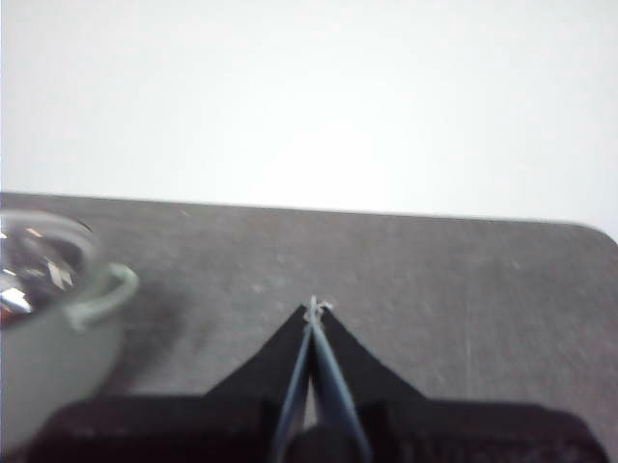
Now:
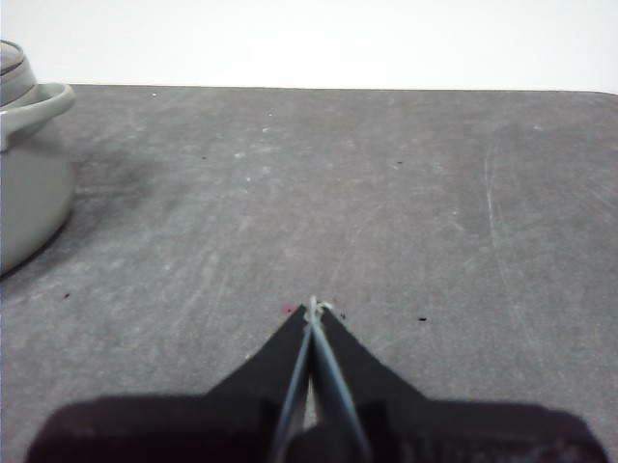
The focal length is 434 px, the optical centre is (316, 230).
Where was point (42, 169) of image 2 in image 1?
[104, 332]
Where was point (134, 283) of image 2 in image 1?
hidden
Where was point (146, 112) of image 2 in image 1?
[178, 235]
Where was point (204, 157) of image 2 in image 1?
[227, 290]
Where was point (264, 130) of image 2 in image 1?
[279, 259]
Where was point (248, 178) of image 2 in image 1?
[264, 315]
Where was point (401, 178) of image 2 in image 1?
[394, 321]
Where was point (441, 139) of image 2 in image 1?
[432, 276]
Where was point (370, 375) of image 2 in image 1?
on the gripper
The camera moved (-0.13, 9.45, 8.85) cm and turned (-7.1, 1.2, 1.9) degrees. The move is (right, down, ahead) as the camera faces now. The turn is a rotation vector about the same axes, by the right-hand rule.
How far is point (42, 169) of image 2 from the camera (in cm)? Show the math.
Match in image 1: (104, 332)
Lens distortion: small
Without the rotation = (104, 332) rotated by (7.1, -1.2, -1.9) degrees = (100, 284)
Parallax in y = 284 − 169 = 115 px
Pixels from centre = 284 − 230 = 54 px
Depth = (focal length × move down − pixels from centre × move ahead) / parallax = (434 × 9.45 − 54 × 8.85) / 115 = (4101.3 − 477.9) / 115 = 3623.4 / 115 = 31.5 cm
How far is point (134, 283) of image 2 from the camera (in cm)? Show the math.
Match in image 1: hidden, so can't triangulate
Depth ≈ 31.5 cm
